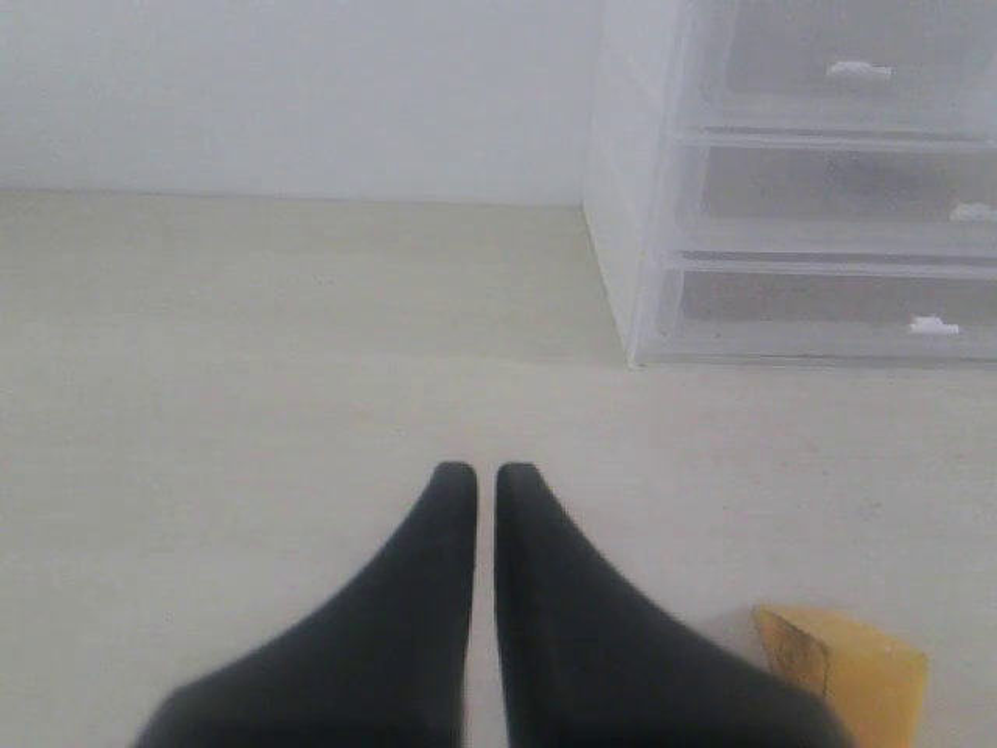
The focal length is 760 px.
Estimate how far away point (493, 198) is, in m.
0.67
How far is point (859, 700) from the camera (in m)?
0.26
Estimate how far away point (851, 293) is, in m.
0.46
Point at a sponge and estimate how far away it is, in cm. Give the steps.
Location: (849, 675)
Endpoints: (758, 632), (919, 713)
Size in the image = sqrt((919 - 758)^2 + (713 - 632)^2) = 180 px
Physical size: about 6.6 cm
Distance from the camera = focal length * physical size / size in the image = 760 * 6.6 / 180 = 27.9 cm
